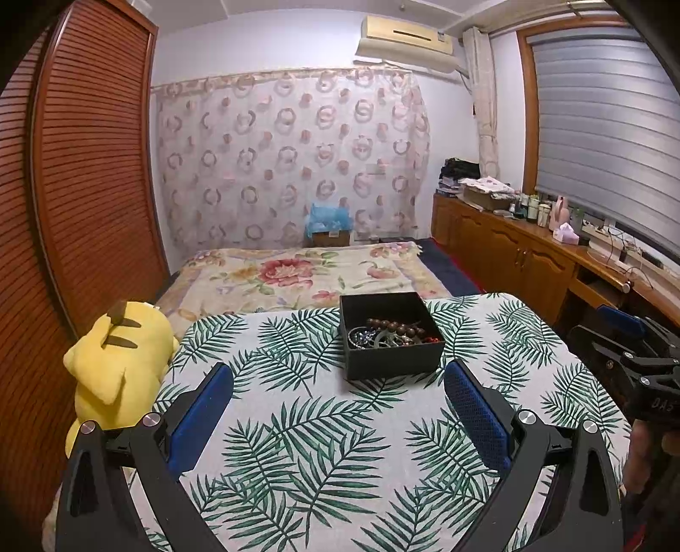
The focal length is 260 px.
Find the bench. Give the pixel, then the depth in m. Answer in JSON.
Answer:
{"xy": [306, 430], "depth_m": 0.258}

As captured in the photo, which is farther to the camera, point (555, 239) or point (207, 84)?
point (207, 84)

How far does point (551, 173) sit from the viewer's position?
1.359 m

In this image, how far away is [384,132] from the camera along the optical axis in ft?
6.418

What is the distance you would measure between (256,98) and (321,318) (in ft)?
6.650

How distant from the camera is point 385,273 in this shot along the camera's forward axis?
4.162 feet

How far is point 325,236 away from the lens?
79.08 inches

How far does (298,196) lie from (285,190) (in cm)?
12.0

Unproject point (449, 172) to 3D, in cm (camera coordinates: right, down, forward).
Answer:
(96.5, -92.5, 206.6)

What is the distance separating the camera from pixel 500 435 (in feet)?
0.191

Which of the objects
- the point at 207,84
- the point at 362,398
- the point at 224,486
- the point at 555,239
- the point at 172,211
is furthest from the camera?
the point at 172,211

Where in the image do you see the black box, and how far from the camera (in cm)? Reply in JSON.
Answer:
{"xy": [393, 353], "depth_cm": 30.9}

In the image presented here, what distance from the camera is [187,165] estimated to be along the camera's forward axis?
5.760ft

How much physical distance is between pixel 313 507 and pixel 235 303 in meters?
0.924

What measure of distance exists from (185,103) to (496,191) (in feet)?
8.120

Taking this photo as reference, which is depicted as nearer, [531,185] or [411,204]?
[531,185]

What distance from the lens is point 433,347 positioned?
311 millimetres

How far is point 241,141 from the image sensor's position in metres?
1.794

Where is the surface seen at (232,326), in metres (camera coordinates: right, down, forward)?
(-0.190, 0.088, 0.429)
